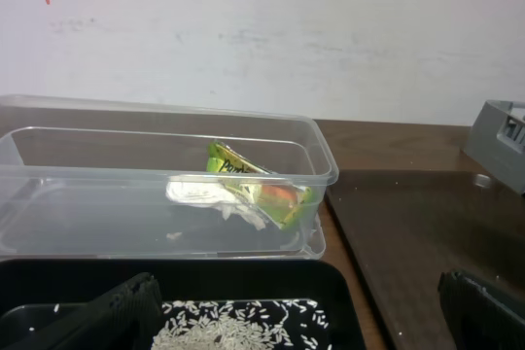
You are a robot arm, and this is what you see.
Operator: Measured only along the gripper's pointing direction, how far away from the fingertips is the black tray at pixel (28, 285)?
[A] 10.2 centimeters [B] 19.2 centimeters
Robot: A
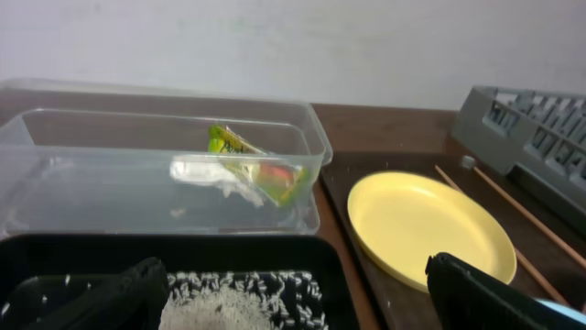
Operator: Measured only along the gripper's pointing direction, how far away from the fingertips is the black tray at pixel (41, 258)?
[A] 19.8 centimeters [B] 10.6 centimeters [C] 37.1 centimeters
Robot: B
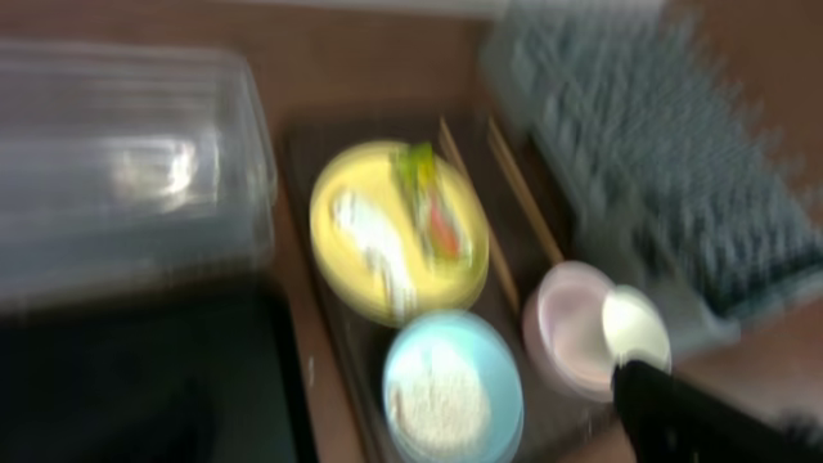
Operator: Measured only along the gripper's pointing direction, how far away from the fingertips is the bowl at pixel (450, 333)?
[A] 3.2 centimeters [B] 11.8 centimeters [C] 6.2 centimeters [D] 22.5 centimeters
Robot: D
